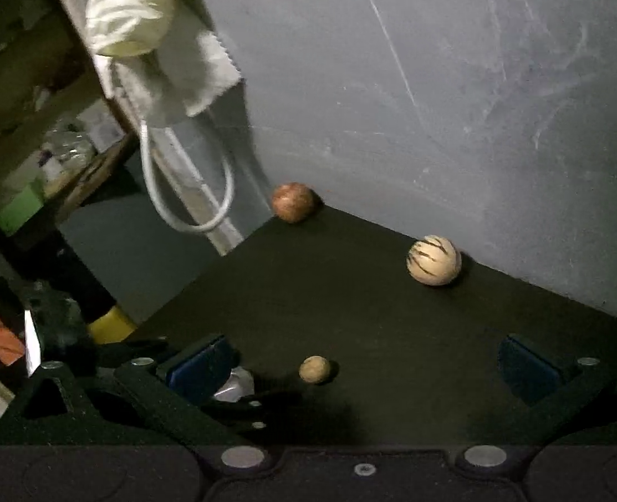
> distance from camera to pixel (383,31) (mm)? Answer in JSON.
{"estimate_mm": 302}
> Estimate how far from the lens pixel (127,326) is. Measure in mm. Answer in JSON.
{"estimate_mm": 1741}
> Is it pixel (547,334) or pixel (210,29) that's closer to the camera? Answer in JSON.
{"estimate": "pixel (547,334)"}
> How far from pixel (181,399) is pixel (60,219) (mm)? Answer in JSON.
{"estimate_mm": 1297}
